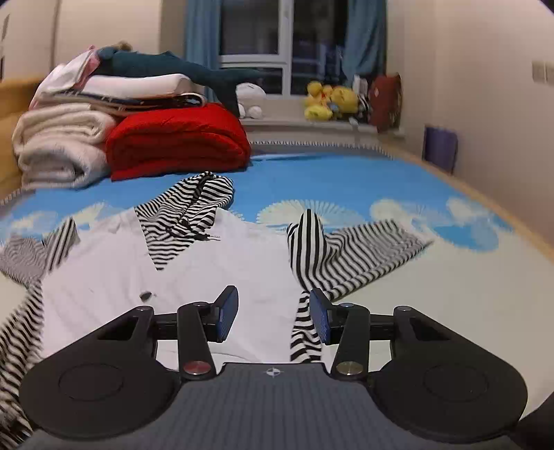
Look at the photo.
From this vantage point, how far off is point x=346, y=422? Answer in a sentence.
Answer:
Point x=346, y=422 sits 1.6 inches from the camera.
From this vantage point, how far off is point x=466, y=102? Answer in a sentence.
Answer:
Point x=466, y=102 sits 39.4 inches from the camera.
From this vantage point, how far off is point x=353, y=57? Answer in a sentence.
Answer:
Point x=353, y=57 sits 63.3 inches from the camera.
